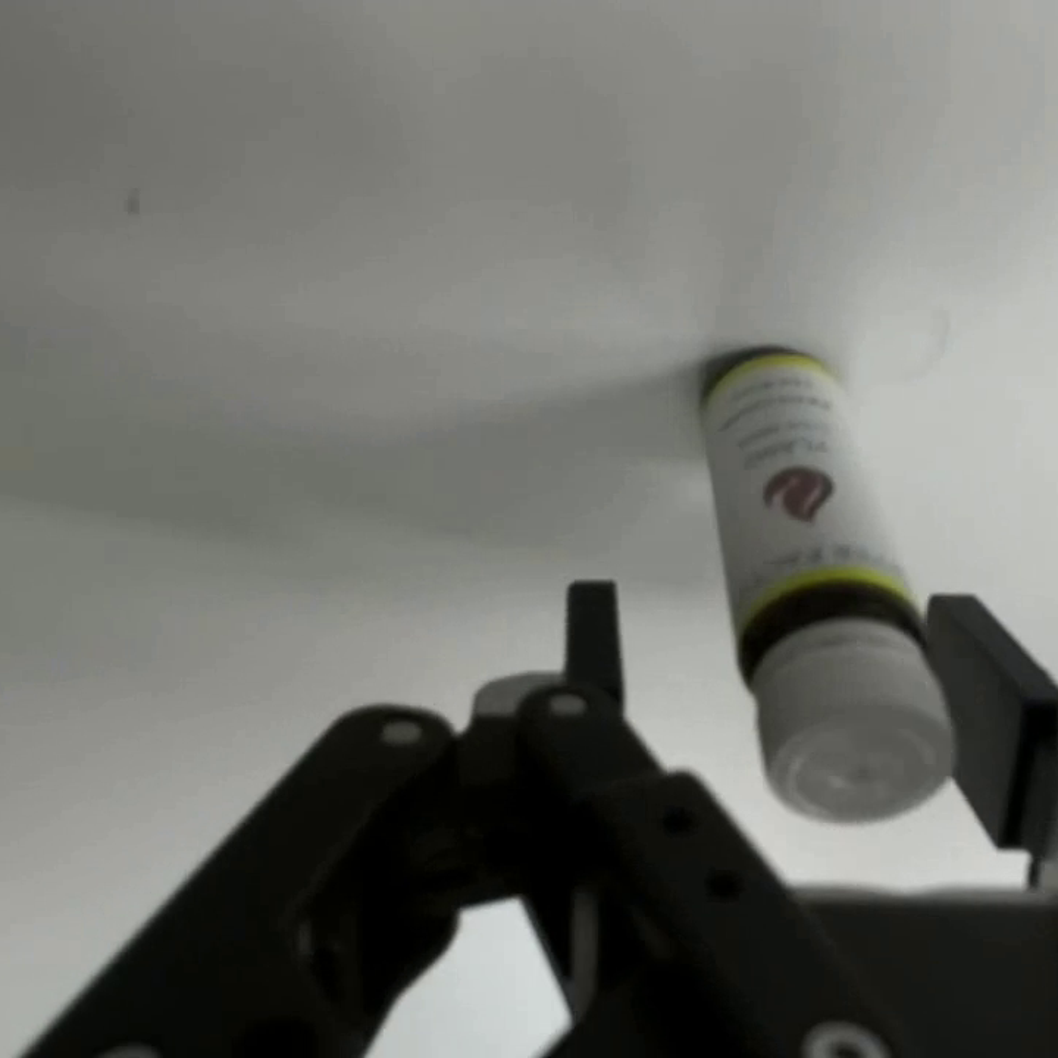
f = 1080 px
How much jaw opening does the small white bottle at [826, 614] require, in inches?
0.8 in

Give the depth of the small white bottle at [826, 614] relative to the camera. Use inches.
4.8 in

